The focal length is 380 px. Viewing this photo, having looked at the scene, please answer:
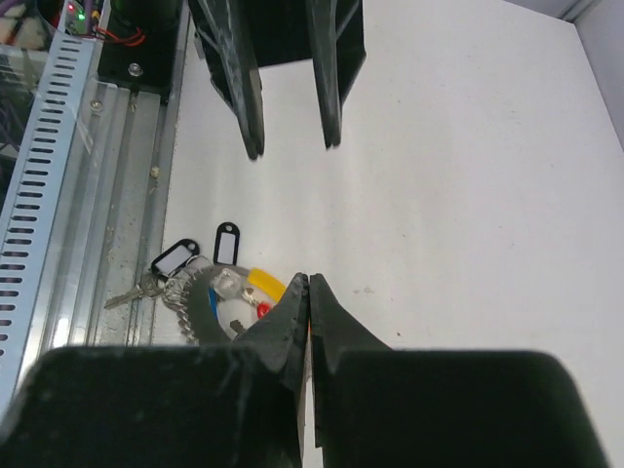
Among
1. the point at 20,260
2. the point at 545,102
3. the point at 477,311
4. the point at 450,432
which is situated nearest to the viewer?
the point at 450,432

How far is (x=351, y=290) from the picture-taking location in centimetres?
38.5

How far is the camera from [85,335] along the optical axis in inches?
11.91

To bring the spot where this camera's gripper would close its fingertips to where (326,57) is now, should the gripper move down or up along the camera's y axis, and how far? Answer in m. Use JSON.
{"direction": "up", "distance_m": 0.076}

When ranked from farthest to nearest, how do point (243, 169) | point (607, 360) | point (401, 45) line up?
1. point (401, 45)
2. point (607, 360)
3. point (243, 169)

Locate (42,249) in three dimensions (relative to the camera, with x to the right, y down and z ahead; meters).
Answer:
(-0.228, 0.010, 0.315)

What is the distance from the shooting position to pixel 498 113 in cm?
56.1

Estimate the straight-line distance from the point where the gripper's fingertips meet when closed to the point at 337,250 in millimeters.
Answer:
249

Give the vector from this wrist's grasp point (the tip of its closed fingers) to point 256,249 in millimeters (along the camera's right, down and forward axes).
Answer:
(-54, -6, 221)

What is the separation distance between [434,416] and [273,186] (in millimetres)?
379

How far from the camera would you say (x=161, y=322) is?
32.1cm

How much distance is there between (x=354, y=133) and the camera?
0.461 meters

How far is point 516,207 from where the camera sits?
50.2cm

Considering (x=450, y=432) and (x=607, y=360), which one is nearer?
(x=450, y=432)

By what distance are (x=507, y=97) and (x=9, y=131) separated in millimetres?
639

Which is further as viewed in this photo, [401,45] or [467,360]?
[401,45]

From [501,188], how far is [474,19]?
0.325 meters

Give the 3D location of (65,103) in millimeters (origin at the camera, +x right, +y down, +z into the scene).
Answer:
(-242, -130, 366)

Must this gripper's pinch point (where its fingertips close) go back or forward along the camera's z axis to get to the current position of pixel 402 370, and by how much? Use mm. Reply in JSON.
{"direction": "back", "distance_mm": 116}

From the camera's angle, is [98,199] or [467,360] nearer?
[467,360]

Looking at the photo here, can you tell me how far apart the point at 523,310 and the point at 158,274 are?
0.402 meters

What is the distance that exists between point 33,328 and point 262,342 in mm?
301

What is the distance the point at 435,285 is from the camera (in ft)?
1.371

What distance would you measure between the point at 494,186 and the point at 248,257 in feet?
1.134

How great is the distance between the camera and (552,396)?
3.2 cm

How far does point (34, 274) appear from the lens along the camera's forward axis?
1.007ft

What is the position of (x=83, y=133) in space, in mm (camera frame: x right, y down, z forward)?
(-221, -100, 361)
